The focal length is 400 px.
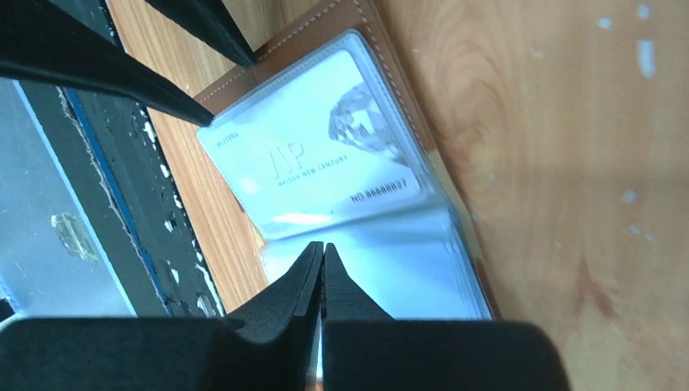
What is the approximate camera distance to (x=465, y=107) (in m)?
0.126

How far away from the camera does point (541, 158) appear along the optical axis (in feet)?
0.397

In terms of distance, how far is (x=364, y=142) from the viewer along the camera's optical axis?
0.450ft

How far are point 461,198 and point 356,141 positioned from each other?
0.138 feet

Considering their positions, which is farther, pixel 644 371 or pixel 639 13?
pixel 644 371

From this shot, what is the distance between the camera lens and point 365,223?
0.155 m

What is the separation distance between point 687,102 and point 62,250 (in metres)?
0.437

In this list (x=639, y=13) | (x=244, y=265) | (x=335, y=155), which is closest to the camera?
(x=639, y=13)

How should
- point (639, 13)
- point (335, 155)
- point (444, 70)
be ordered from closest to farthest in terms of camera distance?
point (639, 13), point (444, 70), point (335, 155)

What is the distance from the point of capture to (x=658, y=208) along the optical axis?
0.111 meters

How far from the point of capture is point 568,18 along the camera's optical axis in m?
0.103

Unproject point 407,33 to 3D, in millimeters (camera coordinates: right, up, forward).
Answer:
(20, 51, 125)

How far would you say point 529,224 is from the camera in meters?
0.132

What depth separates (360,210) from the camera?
15.4cm

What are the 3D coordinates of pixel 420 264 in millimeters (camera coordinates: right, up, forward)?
(28, -26, 147)

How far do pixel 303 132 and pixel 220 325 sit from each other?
0.382 ft

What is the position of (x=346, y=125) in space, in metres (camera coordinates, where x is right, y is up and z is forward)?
(0.001, 0.024, 0.137)

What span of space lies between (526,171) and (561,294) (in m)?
0.047

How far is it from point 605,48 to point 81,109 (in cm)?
26.7

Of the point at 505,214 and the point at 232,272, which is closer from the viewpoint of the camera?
the point at 505,214

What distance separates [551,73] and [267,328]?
100 millimetres

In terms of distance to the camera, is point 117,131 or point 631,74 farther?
point 117,131

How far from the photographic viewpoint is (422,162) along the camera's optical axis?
0.132 meters
